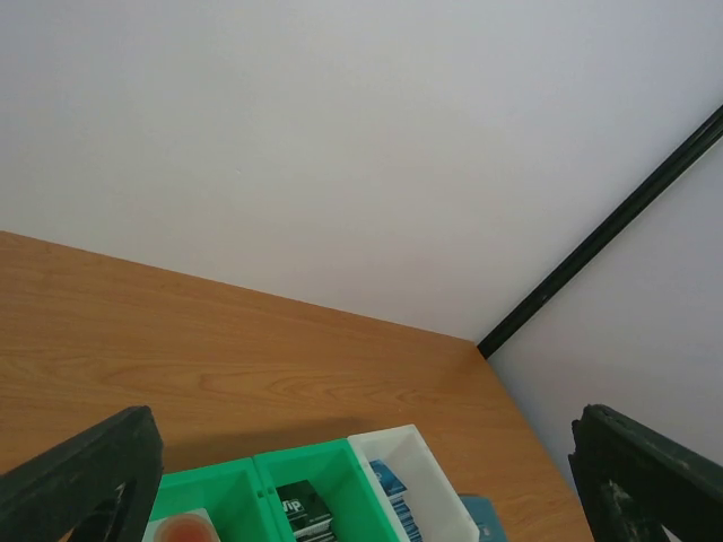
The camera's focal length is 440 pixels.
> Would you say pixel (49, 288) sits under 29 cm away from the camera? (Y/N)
N
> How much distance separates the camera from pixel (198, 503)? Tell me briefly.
Looks like 38.4 cm.
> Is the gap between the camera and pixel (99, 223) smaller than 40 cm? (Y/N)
N
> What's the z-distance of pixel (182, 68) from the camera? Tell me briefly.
49.3 cm.
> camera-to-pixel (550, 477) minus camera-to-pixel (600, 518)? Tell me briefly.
by 72.5 cm
